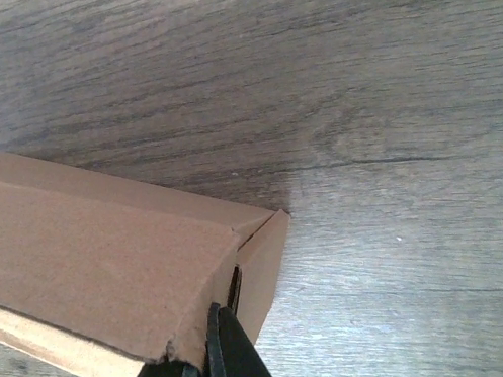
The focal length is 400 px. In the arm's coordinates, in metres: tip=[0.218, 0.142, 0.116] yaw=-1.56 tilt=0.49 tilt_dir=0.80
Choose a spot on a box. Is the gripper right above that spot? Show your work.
Box: at (91, 271)
Spot straight below the gripper: (276, 240)
Gap right in the image ≈ -0.017 m
Gap up in the image ≈ 0.018 m, ignoring height (the point only appears below the landing spot because of the viewpoint)
Image right, in the arm's axes = (cos(yaw), sin(yaw)) = (cos(-1.56), sin(-1.56)) = (0.011, -1.000)
Image up, in the arm's axes = (-sin(yaw), cos(yaw)) = (1.000, 0.011)
Move = gap right × image right + gap up × image up = -0.017 × (0.011, -1.000) + 0.018 × (1.000, 0.011) = (0.018, 0.017) m
Goal = tip + move = (0.218, 0.142) + (0.018, 0.017) = (0.236, 0.159) m
Distance to move = √(0.018² + 0.017²) = 0.025 m
Lined up (within 0.02 m)? 0.025 ≥ 0.02, so no
